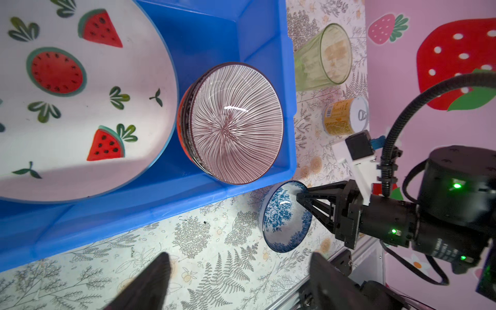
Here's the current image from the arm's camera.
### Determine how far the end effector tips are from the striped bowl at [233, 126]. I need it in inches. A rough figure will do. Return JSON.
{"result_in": 6}

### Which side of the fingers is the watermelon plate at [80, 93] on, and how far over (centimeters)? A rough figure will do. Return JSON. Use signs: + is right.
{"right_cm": -16}

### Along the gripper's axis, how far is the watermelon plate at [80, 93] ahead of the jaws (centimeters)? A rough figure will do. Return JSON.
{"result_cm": 12}

